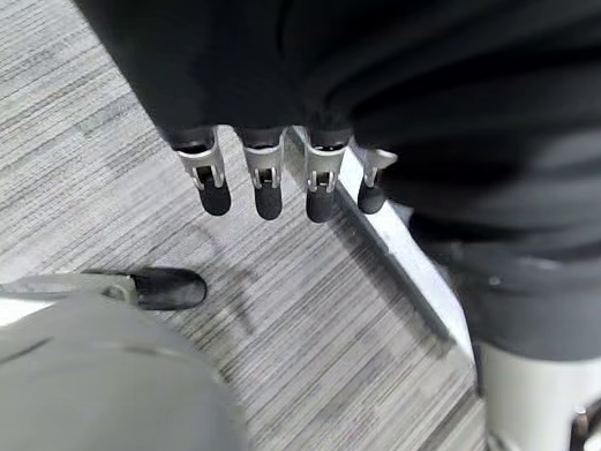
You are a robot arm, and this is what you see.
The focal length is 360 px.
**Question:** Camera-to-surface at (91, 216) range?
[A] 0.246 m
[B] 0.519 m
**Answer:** [B] 0.519 m

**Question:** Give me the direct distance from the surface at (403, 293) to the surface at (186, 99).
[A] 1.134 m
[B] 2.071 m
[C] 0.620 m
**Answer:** [C] 0.620 m

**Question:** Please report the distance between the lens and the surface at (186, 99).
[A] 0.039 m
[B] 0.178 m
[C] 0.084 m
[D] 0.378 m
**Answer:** [C] 0.084 m

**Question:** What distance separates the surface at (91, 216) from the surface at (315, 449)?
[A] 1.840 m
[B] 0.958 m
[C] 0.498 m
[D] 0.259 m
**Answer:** [C] 0.498 m

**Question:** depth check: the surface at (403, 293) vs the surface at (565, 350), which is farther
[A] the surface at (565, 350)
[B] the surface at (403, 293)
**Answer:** [B] the surface at (403, 293)

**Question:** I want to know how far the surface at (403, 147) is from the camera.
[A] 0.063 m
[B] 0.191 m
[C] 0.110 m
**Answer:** [A] 0.063 m

